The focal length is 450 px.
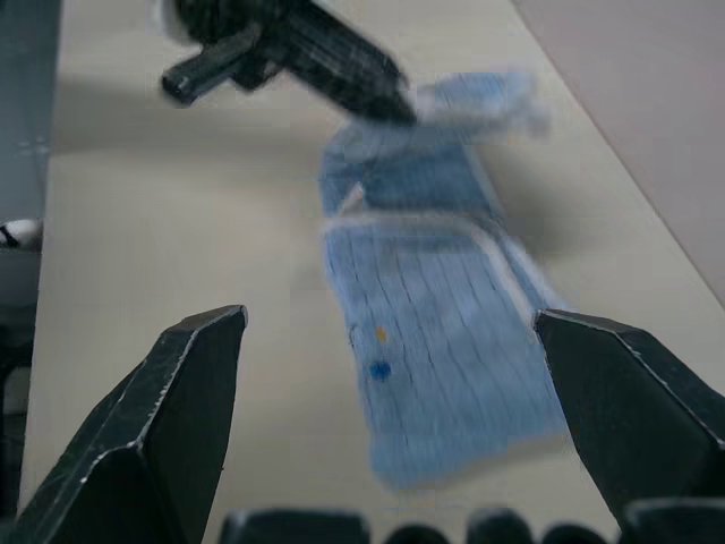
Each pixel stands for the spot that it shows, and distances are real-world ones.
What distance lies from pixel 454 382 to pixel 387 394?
0.115 feet

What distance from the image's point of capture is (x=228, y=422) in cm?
8.8

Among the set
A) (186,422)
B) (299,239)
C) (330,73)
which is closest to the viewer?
(186,422)

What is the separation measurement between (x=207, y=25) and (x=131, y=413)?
20.2 centimetres

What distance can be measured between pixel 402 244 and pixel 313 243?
0.05 metres

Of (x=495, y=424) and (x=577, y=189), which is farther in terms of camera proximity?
(x=577, y=189)

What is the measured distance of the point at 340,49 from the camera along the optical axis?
0.20 metres

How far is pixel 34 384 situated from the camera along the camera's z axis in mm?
220

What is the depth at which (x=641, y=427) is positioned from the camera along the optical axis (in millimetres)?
68

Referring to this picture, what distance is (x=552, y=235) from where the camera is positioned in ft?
0.92

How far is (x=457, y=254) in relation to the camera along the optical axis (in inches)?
10.38

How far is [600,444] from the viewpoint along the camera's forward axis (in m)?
0.08

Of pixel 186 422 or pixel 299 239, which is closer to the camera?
pixel 186 422

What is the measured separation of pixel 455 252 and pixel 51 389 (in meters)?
0.23

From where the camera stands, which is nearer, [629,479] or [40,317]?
[629,479]

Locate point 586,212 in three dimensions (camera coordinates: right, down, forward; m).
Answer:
(0.150, -0.039, 0.292)

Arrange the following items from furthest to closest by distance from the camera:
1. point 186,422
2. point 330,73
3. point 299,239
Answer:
point 299,239, point 330,73, point 186,422

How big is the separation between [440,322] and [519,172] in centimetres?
12.8

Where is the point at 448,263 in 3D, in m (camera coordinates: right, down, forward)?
(0.053, -0.005, 0.260)

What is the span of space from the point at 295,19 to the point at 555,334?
0.18 metres

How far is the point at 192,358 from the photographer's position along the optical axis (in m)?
0.07

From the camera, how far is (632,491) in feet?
0.23

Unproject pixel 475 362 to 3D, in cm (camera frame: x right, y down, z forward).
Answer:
(6.2, 4.8, 23.4)
